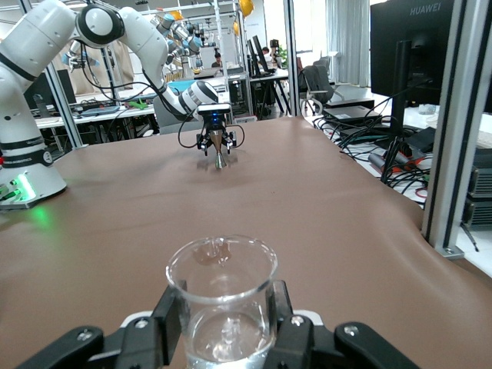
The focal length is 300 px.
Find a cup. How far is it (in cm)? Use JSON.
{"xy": [219, 276], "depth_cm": 16.1}
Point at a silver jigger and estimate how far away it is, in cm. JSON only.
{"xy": [216, 134], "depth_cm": 96.6}
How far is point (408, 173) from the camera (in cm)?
78.5
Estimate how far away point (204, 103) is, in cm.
103.9
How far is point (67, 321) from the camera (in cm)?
46.1
